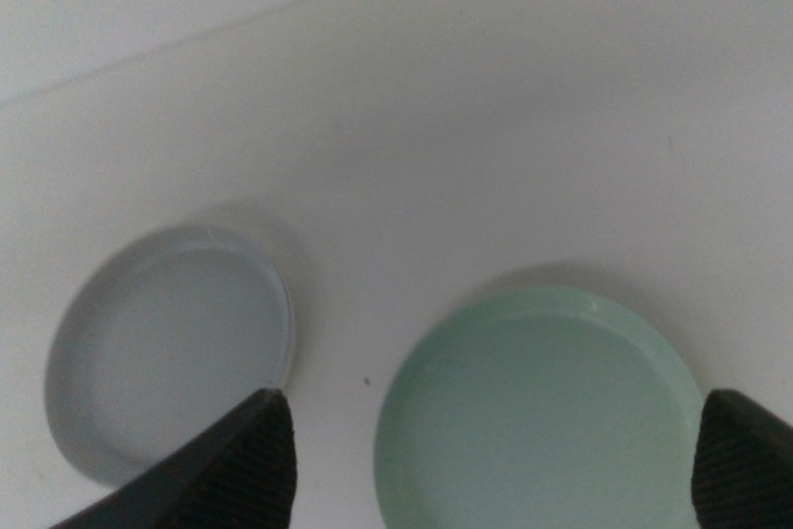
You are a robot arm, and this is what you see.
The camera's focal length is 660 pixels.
Ignoring sideways offset, the mint green bowl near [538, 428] is ahead of the fingertips along the approach axis by 8.7 in.
Relative to my fingers, the mint green bowl is on my right.
